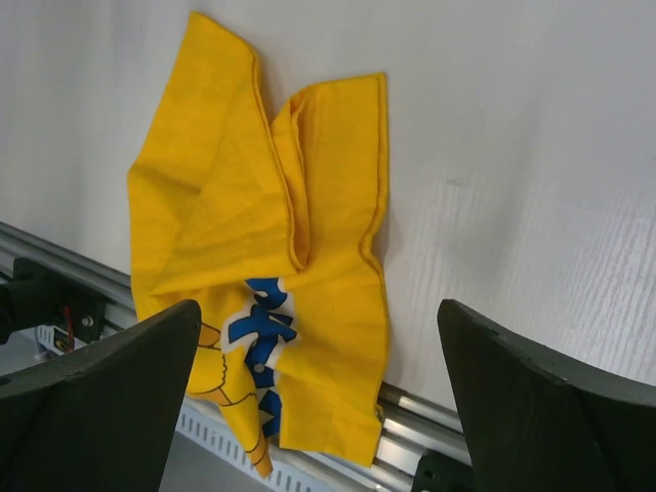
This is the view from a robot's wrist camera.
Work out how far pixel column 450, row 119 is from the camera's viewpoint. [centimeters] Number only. 28.9
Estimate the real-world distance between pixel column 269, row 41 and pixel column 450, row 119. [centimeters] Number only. 17.8
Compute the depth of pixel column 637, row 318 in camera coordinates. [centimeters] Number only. 25.2
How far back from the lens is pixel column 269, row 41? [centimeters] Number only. 35.2
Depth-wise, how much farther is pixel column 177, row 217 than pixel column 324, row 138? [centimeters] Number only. 5.4
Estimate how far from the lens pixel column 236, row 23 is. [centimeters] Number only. 36.6
